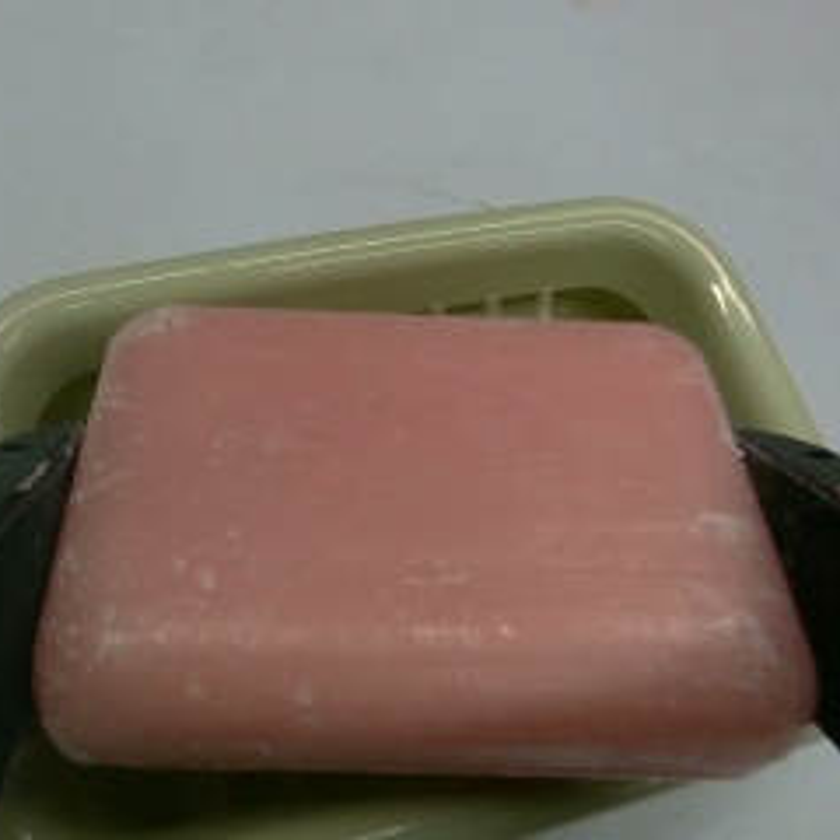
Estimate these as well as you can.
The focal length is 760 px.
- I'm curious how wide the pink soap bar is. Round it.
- 0.05m
